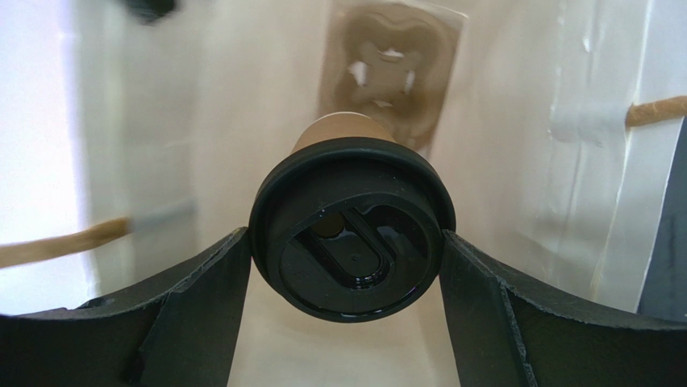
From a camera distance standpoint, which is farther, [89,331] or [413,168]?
[413,168]

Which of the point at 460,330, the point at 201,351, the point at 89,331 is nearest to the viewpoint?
the point at 89,331

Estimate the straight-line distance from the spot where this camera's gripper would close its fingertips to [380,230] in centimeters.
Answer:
2.6

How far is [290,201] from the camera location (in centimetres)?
12.3

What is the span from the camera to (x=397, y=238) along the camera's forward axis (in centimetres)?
13.0

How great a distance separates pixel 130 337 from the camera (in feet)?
0.21

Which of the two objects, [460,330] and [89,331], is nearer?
[89,331]

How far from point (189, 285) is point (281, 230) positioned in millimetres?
37

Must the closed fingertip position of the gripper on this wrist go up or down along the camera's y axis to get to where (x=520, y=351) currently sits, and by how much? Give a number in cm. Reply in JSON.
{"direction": "down", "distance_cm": 1.7}

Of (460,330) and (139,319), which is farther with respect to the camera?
(460,330)

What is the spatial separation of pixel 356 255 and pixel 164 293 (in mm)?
70

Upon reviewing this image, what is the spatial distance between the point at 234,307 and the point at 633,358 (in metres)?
0.11

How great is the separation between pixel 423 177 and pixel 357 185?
0.090 feet

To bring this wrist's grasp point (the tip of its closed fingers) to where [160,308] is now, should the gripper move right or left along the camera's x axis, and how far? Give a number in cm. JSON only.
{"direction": "left", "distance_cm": 4.0}

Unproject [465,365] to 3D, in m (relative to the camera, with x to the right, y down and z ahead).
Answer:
(0.038, 0.056, 0.114)

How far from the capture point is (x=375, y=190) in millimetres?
116

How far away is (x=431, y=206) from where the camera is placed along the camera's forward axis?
0.14 meters

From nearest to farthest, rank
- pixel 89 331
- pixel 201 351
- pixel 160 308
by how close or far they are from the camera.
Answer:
pixel 89 331
pixel 160 308
pixel 201 351

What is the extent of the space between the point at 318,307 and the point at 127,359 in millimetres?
86

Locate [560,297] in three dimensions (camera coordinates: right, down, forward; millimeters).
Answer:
(50, 24, 82)

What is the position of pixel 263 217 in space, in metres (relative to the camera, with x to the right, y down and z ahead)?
(-0.033, 0.008, 0.133)

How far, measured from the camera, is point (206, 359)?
0.10 metres

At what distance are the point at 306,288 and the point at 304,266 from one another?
0.036 ft

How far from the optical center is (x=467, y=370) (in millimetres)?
113

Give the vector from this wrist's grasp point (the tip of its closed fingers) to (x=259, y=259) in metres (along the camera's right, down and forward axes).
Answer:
(-0.034, 0.006, -0.014)

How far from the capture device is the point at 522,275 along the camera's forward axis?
0.10 meters

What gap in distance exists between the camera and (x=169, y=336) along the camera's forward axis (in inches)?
3.12
